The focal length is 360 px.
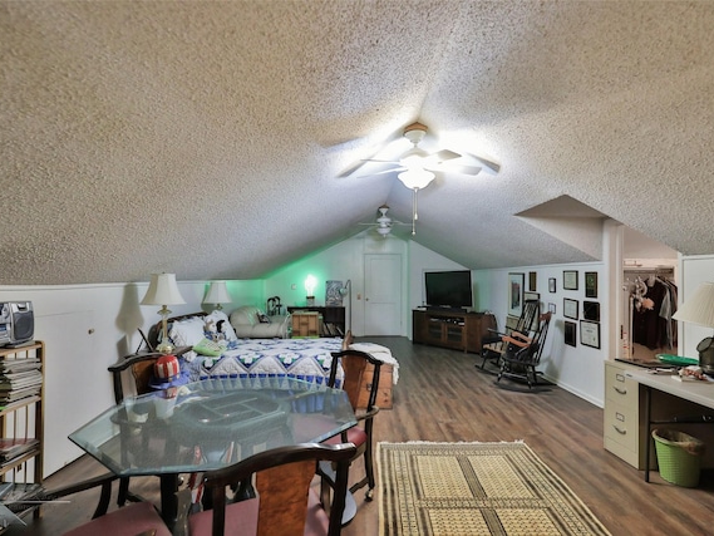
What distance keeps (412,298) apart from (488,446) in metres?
5.28

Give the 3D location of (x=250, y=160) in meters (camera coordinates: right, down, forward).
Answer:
(-0.64, -0.65, 2.21)

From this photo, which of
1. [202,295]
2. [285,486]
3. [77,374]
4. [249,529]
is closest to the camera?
[285,486]

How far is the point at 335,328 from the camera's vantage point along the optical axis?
7.03m

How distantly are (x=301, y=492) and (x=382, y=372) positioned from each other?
2856 mm

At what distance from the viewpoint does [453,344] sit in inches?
272

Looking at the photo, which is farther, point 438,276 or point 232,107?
point 438,276

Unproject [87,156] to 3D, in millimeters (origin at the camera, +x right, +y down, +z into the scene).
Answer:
(-1080, -448, 1490)

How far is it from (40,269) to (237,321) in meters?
3.14

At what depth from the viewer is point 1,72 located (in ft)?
3.39

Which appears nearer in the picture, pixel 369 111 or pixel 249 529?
pixel 249 529

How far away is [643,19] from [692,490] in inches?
114

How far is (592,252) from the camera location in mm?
4041

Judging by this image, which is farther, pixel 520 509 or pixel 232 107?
pixel 520 509

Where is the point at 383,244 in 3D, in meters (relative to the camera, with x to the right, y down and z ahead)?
(0.62, -0.55, 8.36)

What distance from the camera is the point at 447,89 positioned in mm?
2147

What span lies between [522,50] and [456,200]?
2.72 m

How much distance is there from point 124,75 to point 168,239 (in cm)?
176

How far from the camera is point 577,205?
353 cm

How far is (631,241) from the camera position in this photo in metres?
4.98

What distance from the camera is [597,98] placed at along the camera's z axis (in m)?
1.78

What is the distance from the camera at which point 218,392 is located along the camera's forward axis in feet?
7.72

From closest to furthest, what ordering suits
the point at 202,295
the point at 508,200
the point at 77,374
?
the point at 77,374
the point at 508,200
the point at 202,295
